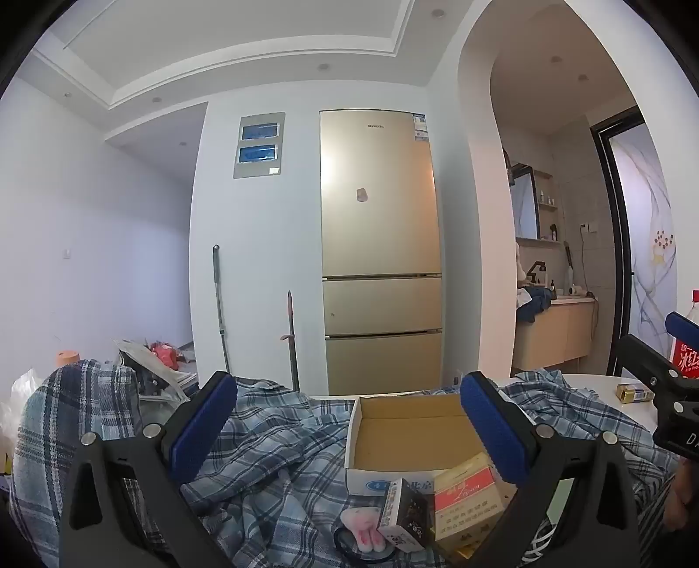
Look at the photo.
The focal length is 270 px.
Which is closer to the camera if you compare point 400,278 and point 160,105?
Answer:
Should be point 400,278.
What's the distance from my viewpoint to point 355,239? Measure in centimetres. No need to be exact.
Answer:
Its depth is about 111 cm.
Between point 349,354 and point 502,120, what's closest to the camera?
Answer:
Pretty sure it's point 349,354.
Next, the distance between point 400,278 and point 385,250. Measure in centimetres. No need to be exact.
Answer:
Roughly 14 cm.
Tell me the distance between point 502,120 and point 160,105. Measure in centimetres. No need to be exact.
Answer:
287 cm
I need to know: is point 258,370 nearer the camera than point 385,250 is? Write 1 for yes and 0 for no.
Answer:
0
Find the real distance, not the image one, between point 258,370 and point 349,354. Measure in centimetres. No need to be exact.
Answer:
Straight line: 81 cm.
